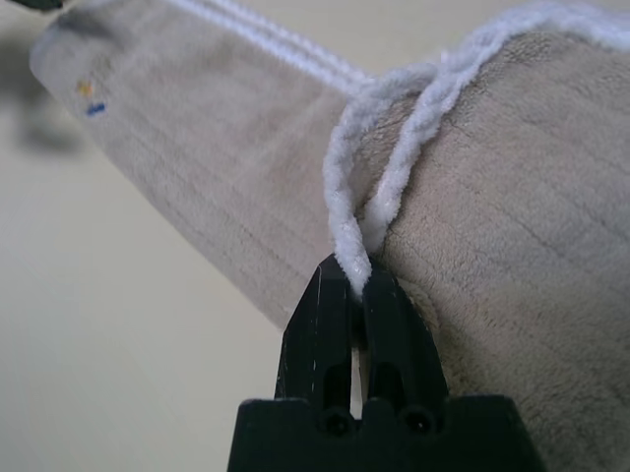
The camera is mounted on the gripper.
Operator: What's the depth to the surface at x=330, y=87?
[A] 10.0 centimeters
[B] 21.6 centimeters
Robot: B
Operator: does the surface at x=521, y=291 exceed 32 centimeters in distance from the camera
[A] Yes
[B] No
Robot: B
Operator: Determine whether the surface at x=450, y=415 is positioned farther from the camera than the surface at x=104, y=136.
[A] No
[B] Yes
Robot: A
